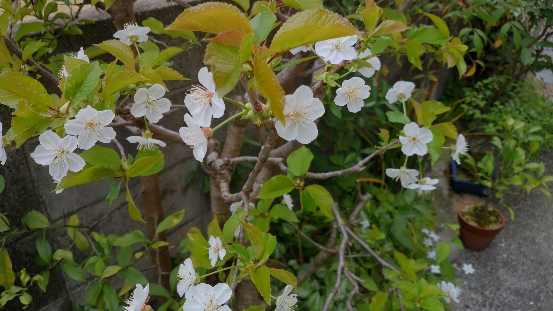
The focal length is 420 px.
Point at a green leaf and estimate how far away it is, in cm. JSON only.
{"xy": [311, 29], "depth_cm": 30.5}
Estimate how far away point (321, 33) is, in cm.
30.3
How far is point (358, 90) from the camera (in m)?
0.449
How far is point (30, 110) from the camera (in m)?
0.354
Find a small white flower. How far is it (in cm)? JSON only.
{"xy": [301, 116], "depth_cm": 36.4}
